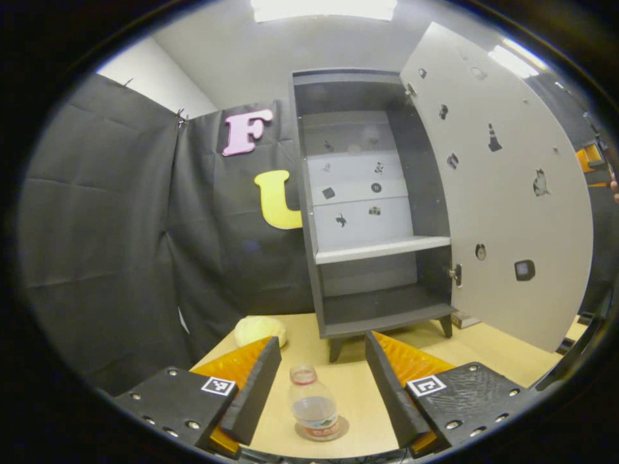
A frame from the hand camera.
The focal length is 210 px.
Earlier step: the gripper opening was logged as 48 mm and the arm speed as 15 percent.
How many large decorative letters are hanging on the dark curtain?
Two letters
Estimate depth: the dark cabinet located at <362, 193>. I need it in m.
roughly 0.704 m
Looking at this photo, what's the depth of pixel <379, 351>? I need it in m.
roughly 0.104 m
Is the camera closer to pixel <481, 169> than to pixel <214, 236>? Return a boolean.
true
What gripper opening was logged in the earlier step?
48 mm
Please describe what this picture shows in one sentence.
A robotic gripper is positioned over a light-coloured table holding a clear bottle and a pale rounded object, with an open dark cabinet and a black curtain bearing decorative letters behind them.
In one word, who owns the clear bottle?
Unknown
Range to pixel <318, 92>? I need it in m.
roughly 0.533 m
